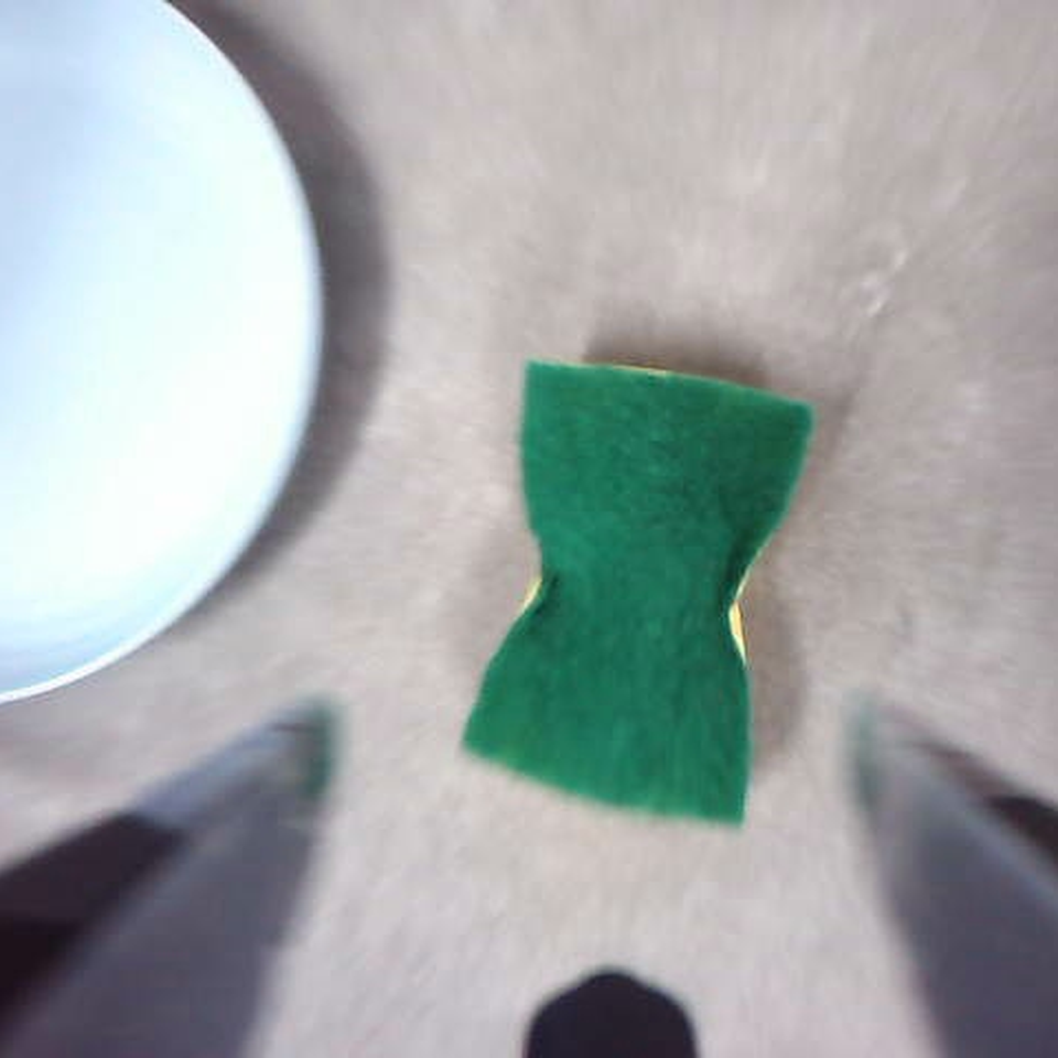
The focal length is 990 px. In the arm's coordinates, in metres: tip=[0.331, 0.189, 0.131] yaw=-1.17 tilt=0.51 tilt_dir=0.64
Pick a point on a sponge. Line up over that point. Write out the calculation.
Sponge: at (635, 587)
Going straight down, the gripper lands at: (644, 691)
Error right in the picture ≈ -0.002 m
Error up in the picture ≈ 0.024 m
Picture right, in the arm's axes = (cos(yaw), sin(yaw)) = (cos(-1.17), sin(-1.17)) = (0.390, -0.921)
Picture up, in the arm's axes = (-sin(yaw), cos(yaw)) = (0.921, 0.390)
Move = error right * picture right + error up * picture up = -0.002 * (0.390, -0.921) + 0.024 * (0.921, 0.390) = (0.021, 0.011) m
New position = tip + move = (0.331, 0.189) + (0.021, 0.011) = (0.352, 0.200) m
Distance to move = sqrt(0.021^2 + 0.011^2) = 0.024 m
Lined up before the move (within 0.02 m)? 0.024 >= 0.02, so no
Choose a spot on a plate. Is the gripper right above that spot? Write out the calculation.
Plate: at (60, 333)
Going straight down, the gripper lands at: (644, 691)
Error right in the picture ≈ -0.168 m
Error up in the picture ≈ 0.096 m
Picture right, in the arm's axes = (cos(yaw), sin(yaw)) = (cos(-1.17), sin(-1.17)) = (0.390, -0.921)
Picture up, in the arm's axes = (-sin(yaw), cos(yaw)) = (0.921, 0.390)
Move = error right * picture right + error up * picture up = -0.168 * (0.390, -0.921) + 0.096 * (0.921, 0.390) = (0.023, 0.192) m
New position = tip + move = (0.331, 0.189) + (0.023, 0.192) = (0.354, 0.381) m
Distance to move = sqrt(0.023^2 + 0.192^2) = 0.193 m
Lined up (within 0.02 m)? 0.193 >= 0.02, so no
